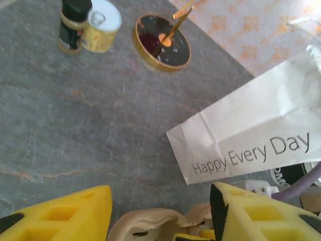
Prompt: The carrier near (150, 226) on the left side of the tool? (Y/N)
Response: Y

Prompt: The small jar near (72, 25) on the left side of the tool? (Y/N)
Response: Y

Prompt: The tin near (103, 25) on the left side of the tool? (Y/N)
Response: Y

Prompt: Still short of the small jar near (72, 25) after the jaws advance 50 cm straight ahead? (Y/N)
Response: N

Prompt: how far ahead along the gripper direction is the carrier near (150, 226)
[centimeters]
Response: 8.5 cm

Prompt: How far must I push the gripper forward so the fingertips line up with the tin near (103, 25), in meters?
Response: 0.308 m

